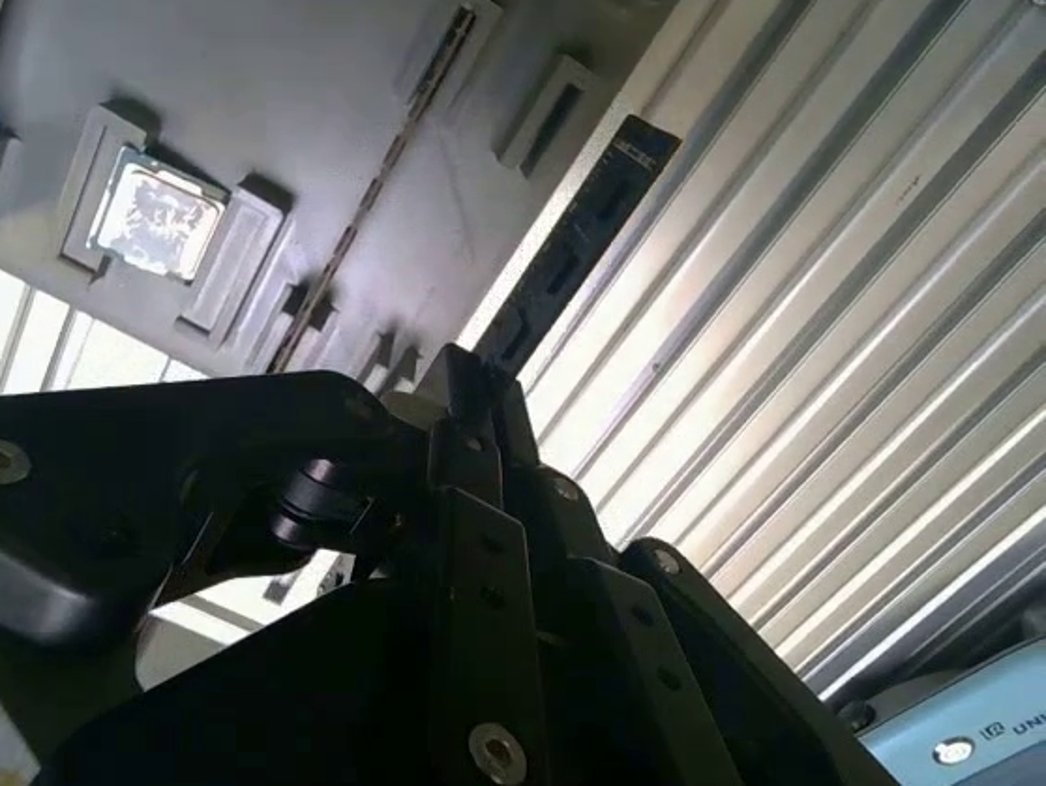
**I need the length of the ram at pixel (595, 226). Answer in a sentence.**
The real-world length of the ram at pixel (595, 226) comes to approximately 5.5 centimetres.

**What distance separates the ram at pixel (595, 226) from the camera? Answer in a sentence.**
The distance from the camera to the ram at pixel (595, 226) is 13.7 centimetres.

